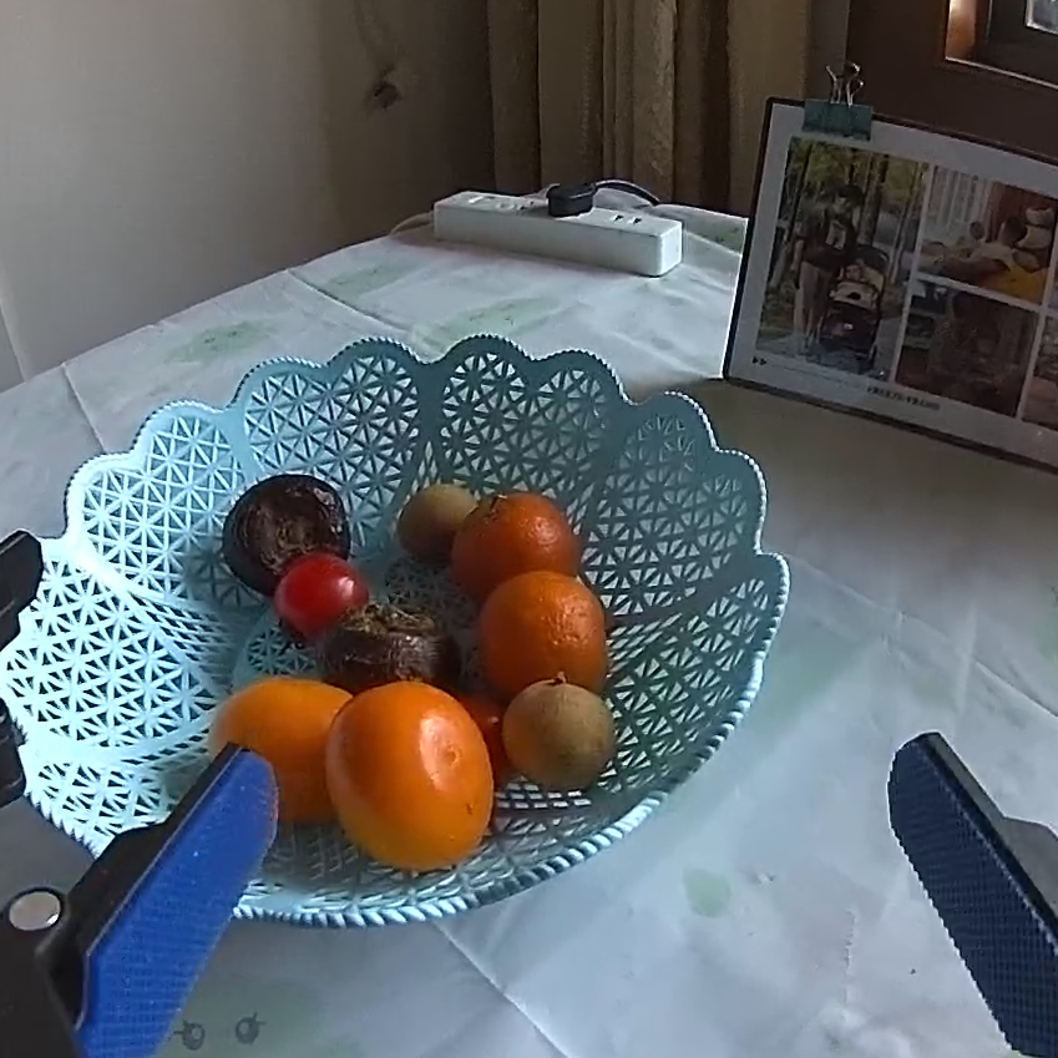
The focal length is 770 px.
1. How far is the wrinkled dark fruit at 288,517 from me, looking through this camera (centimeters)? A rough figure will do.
About 23 cm from the camera.
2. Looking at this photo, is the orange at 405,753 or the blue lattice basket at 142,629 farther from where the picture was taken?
The more distant is the blue lattice basket.
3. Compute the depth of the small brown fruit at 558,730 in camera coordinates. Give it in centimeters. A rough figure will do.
Maybe 17 cm.
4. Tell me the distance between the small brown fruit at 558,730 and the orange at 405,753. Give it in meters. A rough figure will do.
Somewhere around 0.04 m.
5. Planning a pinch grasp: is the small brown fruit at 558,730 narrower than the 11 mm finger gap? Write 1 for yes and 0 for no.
0
